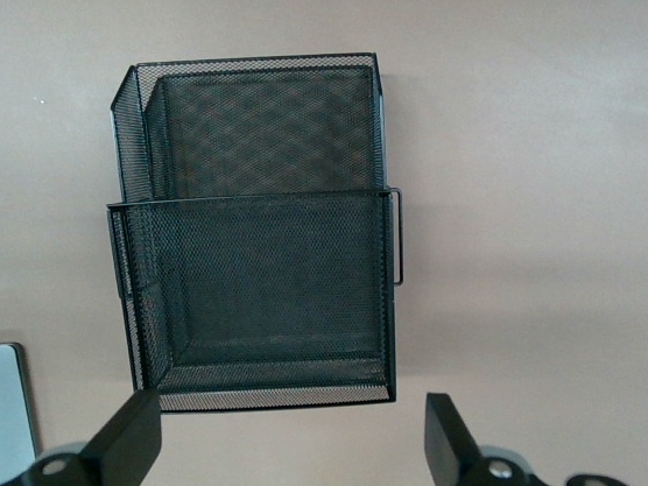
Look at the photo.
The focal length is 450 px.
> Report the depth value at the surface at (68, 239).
0.55 meters
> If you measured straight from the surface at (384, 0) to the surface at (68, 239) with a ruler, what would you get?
0.47 meters
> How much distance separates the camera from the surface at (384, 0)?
0.50 meters
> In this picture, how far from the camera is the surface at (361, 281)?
0.55 meters
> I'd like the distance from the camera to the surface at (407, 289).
0.56 meters
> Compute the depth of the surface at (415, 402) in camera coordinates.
0.59 meters
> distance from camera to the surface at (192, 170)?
0.53 meters
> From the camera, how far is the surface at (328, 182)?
0.54 meters
